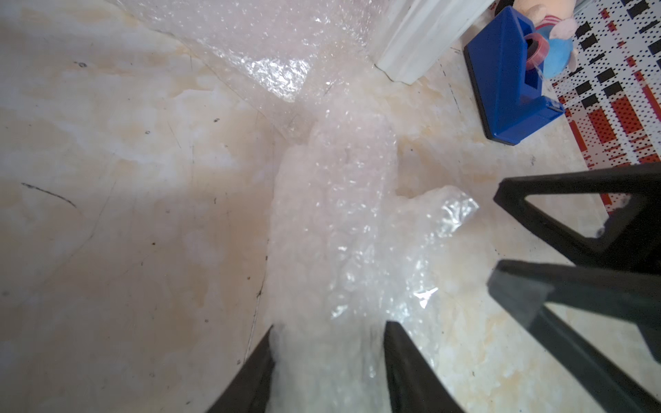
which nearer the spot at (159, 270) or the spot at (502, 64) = The spot at (159, 270).
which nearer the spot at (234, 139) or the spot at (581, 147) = The spot at (234, 139).
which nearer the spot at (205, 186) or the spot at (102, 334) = The spot at (102, 334).
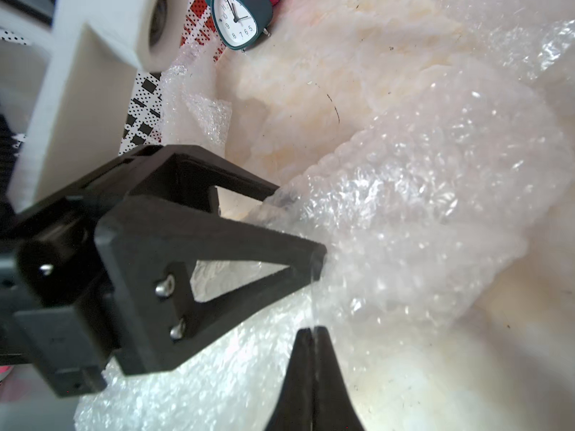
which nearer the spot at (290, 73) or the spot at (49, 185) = The spot at (49, 185).
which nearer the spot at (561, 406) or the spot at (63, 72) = The spot at (63, 72).
